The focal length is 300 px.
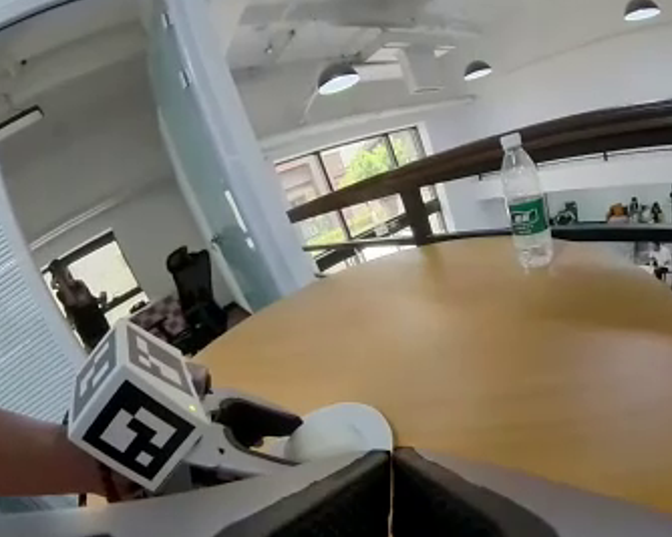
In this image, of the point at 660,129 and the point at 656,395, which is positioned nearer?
the point at 656,395

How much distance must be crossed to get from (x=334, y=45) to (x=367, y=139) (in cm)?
188.2

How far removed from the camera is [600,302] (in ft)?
0.963

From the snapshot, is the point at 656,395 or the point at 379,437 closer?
the point at 656,395

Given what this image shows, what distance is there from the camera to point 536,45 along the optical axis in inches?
164.47

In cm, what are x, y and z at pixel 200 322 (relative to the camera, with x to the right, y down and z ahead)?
(-111.3, 42.3, 241.4)

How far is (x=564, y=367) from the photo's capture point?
0.240m

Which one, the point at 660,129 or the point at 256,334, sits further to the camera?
the point at 256,334

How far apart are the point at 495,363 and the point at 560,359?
7.3cm

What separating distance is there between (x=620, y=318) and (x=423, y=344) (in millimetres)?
259

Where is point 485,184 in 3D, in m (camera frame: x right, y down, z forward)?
(3.047, -1.826, 5.699)

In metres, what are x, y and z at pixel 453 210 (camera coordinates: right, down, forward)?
(2.455, -1.281, 6.048)

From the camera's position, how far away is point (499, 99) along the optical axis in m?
5.310

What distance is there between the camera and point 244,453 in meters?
0.209

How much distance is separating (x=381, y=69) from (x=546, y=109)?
3.410m

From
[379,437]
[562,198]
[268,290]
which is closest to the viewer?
[379,437]

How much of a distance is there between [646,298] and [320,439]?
432mm

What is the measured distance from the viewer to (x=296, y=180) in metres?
5.141

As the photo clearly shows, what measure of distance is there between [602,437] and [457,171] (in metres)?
0.674

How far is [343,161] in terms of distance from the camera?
18.084 feet

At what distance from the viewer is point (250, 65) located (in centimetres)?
398.7

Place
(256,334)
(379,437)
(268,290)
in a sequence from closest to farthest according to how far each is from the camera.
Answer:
(379,437)
(256,334)
(268,290)

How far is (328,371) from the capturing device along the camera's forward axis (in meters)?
0.447
